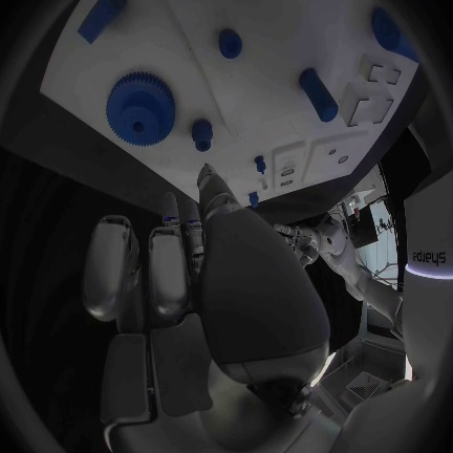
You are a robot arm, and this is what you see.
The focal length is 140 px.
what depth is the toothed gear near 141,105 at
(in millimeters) About 83 millimeters
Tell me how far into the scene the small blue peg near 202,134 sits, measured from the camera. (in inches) About 4.9 inches
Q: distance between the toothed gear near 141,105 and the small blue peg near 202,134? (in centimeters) About 6.2 centimeters
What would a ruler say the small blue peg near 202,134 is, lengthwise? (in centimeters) About 2.8 centimeters
